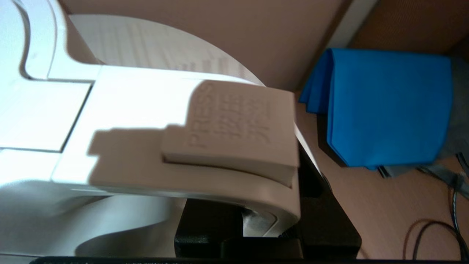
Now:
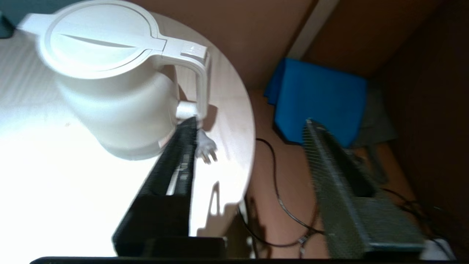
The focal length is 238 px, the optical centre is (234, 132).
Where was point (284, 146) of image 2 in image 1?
[341, 171]
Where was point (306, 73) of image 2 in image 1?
[364, 64]
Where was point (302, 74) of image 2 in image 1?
[358, 67]
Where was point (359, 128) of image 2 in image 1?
[446, 129]
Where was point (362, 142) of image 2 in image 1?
[452, 148]
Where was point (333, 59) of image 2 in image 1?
[395, 36]
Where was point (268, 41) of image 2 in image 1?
[300, 27]
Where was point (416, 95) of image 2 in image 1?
out of view
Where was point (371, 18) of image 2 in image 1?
out of view
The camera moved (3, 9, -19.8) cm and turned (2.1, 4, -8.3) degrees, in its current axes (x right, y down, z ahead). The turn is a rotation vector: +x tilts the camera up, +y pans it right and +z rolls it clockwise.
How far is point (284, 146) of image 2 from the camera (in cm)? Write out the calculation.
Match in image 1: (341, 171)
Lens distortion: small
Without the rotation = (341, 171) rotated by (-2.1, -4, 8.3) degrees = (315, 192)
Disparity in y = 192 - 146 = 46 px
Pixels from centre = 192 - 132 = 60 px
Depth = (focal length * move down - pixels from centre * move ahead) / disparity = (238 * 9 - 60 * (-19.8)) / 46 = (2142 - (-1188)) / 46 = 3330 / 46 = 72.4 cm
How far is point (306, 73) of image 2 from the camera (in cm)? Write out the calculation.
Match in image 1: (364, 64)
Lens distortion: small
Without the rotation = (364, 64) rotated by (-2.1, -4, 8.3) degrees = (350, 93)
Disparity in x = 350 - 306 = 44 px
Pixels from centre = 350 - 234 = 116 px
Depth = (focal length * move right - pixels from centre * move ahead) / disparity = (238 * 3 - 116 * (-19.8)) / 44 = (714 - (-2296.8)) / 44 = 3010.8 / 44 = 68.4 cm
